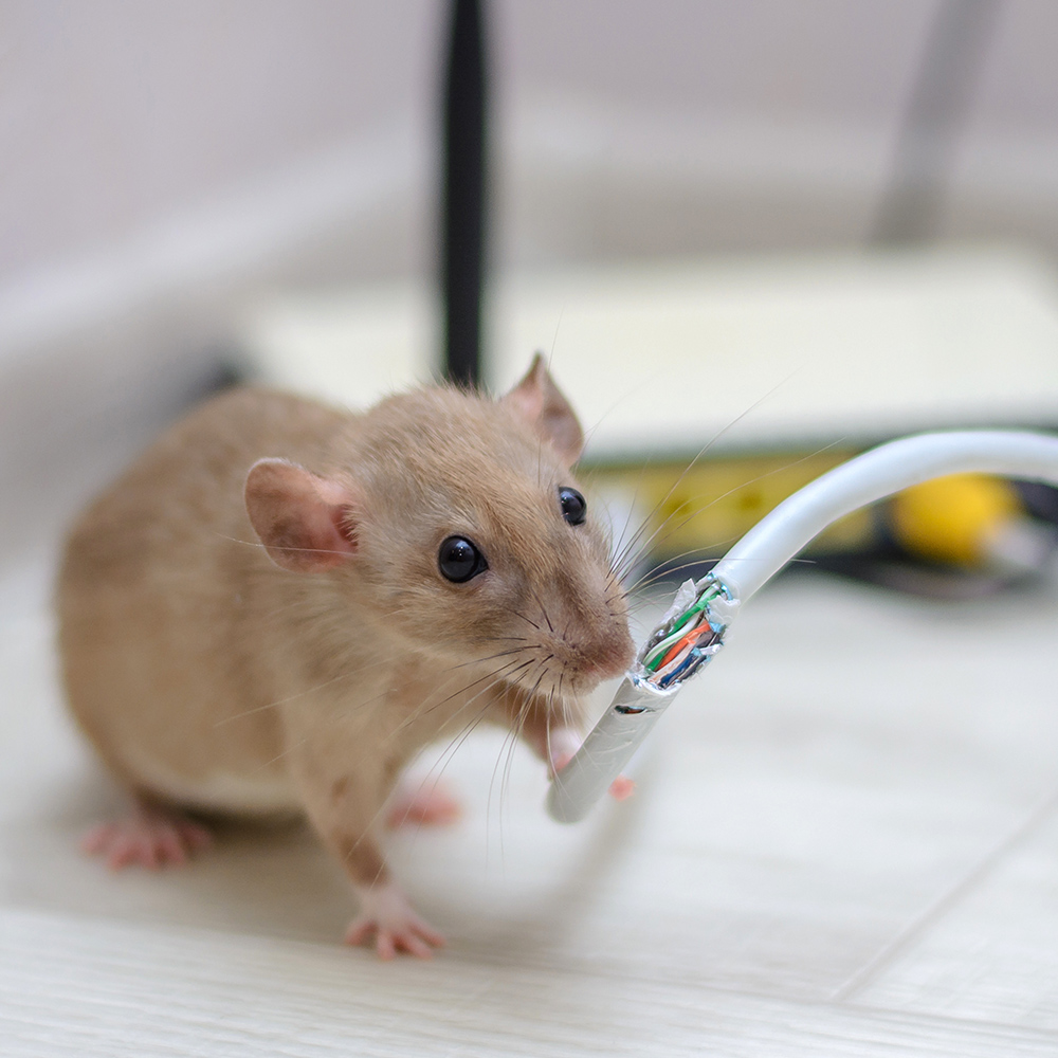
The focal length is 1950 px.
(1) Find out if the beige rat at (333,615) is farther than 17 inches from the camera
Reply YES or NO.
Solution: NO.
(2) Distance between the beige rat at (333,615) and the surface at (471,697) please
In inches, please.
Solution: 0.9 inches.
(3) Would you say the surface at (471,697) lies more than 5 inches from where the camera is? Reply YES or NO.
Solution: YES.
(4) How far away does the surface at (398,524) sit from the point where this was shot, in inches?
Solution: 9.9 inches.
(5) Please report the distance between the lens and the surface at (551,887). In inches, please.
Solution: 11.1 inches.
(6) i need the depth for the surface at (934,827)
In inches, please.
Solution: 11.7 inches.
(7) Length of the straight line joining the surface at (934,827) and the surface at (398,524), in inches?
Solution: 4.1 inches.
